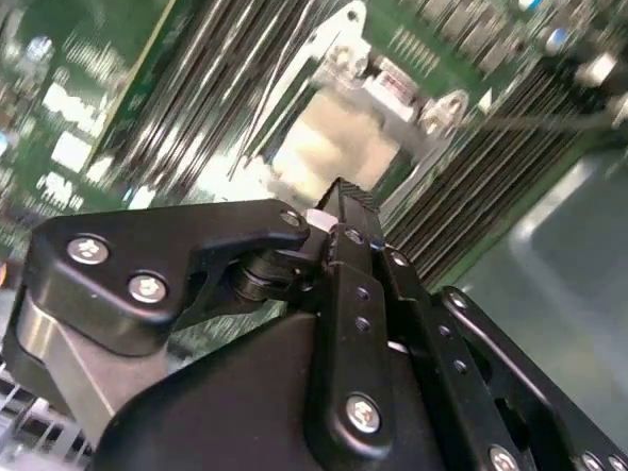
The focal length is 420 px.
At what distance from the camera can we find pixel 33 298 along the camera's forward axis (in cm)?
7.0

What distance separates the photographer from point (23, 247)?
210 mm

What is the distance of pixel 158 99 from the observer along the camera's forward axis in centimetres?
17.5

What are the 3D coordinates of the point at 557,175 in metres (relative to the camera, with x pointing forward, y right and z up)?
(0.194, 0.114, 0.028)

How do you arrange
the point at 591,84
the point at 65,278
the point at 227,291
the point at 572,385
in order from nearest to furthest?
the point at 65,278, the point at 227,291, the point at 572,385, the point at 591,84

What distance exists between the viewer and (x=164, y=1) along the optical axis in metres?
0.16

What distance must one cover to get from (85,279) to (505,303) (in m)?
0.17

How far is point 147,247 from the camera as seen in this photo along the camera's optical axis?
3.14 inches

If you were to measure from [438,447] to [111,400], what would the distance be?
0.06 metres

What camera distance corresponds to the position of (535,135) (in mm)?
184

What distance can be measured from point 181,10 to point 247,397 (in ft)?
0.43

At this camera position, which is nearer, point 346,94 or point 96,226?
point 96,226

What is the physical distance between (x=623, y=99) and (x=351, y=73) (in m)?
0.11

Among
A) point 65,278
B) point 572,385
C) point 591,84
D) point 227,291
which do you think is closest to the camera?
point 65,278

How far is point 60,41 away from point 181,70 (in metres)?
0.05

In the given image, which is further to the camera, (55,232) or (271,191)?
(271,191)

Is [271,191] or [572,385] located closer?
[572,385]

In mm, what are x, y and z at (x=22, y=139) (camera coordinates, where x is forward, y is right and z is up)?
(186, -129, 42)

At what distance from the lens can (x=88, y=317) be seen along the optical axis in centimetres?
6.8

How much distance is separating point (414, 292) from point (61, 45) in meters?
0.17

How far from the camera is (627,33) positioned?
16.8cm

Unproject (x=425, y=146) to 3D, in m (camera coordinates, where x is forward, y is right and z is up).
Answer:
(0.184, 0.049, 0.039)

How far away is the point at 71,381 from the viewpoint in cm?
6.9
